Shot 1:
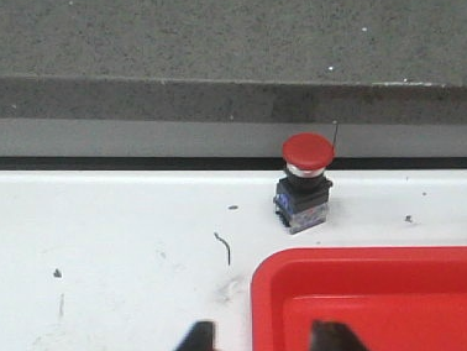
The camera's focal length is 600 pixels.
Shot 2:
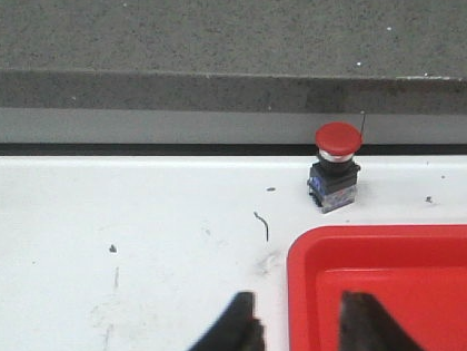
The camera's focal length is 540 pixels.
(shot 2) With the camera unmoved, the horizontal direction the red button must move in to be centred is left.
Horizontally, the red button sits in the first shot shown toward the right.
